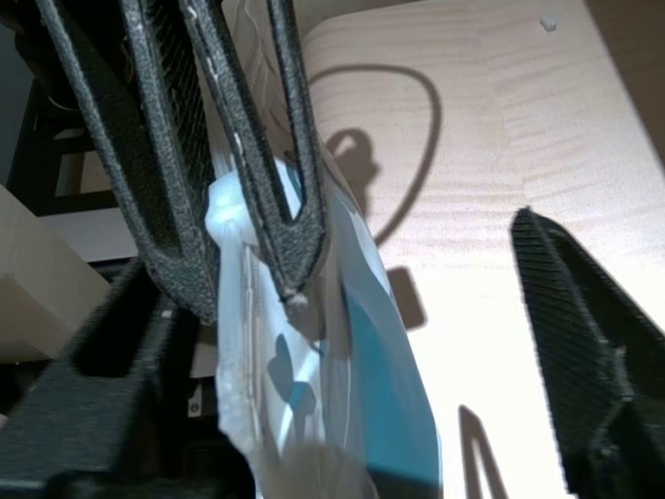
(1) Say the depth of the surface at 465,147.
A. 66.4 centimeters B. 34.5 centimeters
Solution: B. 34.5 centimeters
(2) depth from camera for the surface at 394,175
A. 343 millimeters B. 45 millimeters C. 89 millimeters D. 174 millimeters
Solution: A. 343 millimeters
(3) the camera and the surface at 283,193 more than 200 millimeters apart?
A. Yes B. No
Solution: B. No
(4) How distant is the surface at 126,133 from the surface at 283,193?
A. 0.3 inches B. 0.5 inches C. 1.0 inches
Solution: C. 1.0 inches
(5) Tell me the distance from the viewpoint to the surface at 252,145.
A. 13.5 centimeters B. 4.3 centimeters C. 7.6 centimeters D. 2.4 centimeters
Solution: C. 7.6 centimeters
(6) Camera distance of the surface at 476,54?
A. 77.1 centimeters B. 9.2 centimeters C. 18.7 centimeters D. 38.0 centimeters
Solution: D. 38.0 centimeters
